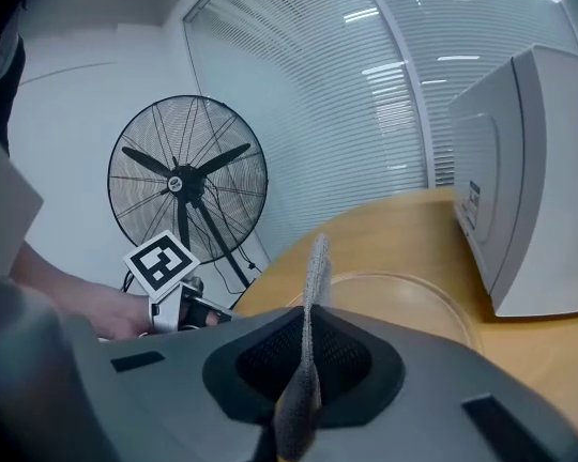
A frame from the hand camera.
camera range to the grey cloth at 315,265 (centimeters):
12.5
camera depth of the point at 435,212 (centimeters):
32.5
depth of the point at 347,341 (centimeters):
6.3
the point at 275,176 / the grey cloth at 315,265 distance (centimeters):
83.3
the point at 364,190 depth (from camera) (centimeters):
68.3
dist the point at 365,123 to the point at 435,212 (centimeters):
45.7
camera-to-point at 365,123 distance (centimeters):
54.2
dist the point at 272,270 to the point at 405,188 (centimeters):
63.7
